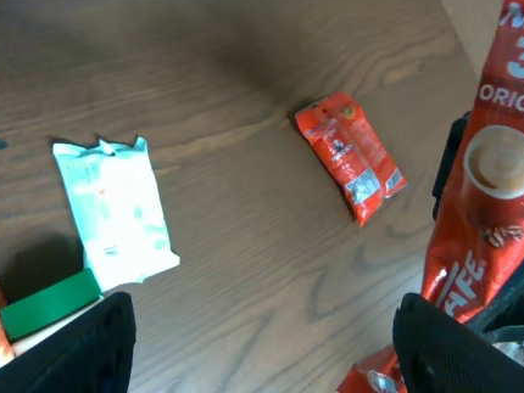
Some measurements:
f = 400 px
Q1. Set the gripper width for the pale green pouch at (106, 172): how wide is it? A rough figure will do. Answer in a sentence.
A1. A grasp on the pale green pouch at (106, 172) requires a jaw opening of about 0.07 m.

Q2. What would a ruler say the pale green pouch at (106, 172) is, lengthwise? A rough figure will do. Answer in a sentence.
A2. The span of the pale green pouch at (106, 172) along its longest direction is 0.13 m.

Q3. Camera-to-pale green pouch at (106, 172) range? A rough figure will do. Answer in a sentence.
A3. The z-distance from the camera to the pale green pouch at (106, 172) is 0.35 m.

